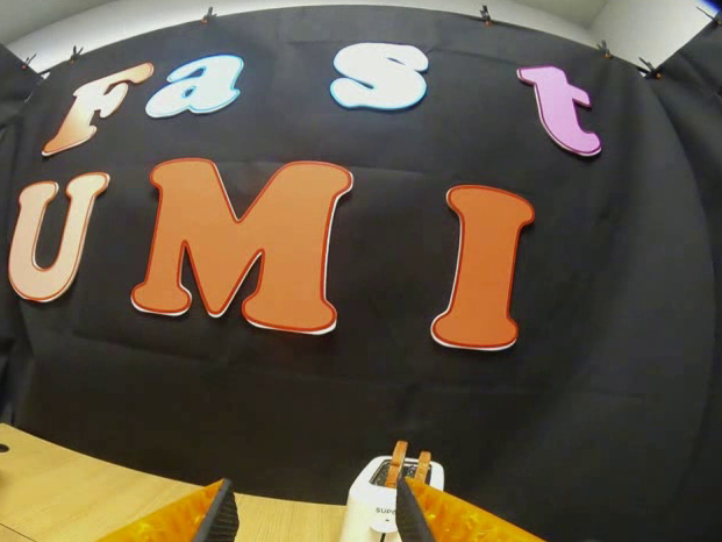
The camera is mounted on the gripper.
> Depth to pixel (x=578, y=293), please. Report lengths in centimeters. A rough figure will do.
Maybe 58 centimeters.
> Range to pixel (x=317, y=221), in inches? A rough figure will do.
It's roughly 23 inches from the lens.
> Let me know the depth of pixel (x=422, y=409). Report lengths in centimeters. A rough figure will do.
Pixel (x=422, y=409) sits about 56 centimeters away.
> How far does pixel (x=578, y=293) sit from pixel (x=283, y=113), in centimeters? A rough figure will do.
Straight line: 64 centimeters.
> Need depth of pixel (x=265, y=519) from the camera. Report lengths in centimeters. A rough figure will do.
47 centimeters.
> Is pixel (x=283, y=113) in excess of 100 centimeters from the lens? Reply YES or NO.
NO
